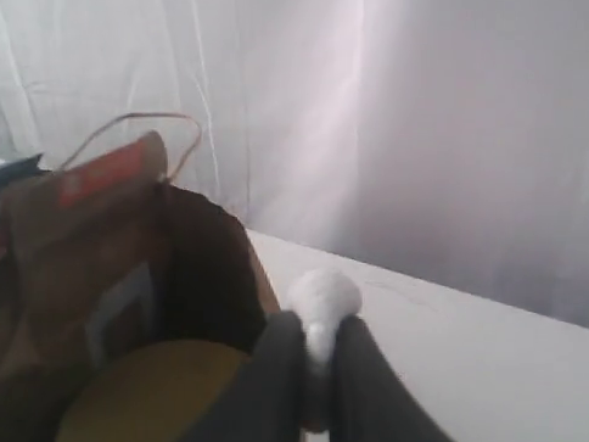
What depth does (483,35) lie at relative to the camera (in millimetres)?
568

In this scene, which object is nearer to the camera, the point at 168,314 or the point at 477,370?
the point at 168,314

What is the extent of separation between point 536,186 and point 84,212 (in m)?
0.513

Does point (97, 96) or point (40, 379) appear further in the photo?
point (97, 96)

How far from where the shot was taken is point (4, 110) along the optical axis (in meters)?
0.987

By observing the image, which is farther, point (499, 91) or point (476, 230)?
point (476, 230)

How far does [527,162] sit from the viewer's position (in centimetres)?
62.2

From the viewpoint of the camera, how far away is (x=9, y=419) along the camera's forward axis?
0.255 m

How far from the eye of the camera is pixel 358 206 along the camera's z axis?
2.452 feet

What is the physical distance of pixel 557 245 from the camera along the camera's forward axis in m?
0.662

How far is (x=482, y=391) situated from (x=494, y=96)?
0.937 ft

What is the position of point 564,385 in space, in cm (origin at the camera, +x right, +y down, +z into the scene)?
(24.3, 14.8, 54.1)

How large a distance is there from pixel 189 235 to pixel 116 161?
0.076 metres

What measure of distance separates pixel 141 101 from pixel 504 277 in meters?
0.535

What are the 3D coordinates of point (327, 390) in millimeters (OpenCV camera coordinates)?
(5, 27, 98)

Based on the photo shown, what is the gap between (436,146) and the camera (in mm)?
655

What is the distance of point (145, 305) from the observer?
31.7 centimetres

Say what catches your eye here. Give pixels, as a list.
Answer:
- small white wad (324, 296)
